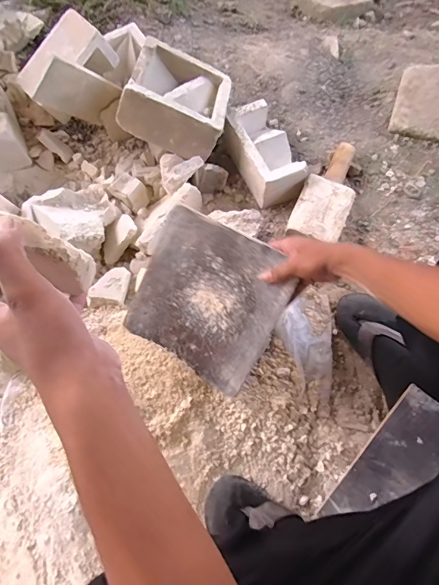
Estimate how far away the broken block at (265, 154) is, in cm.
85.4
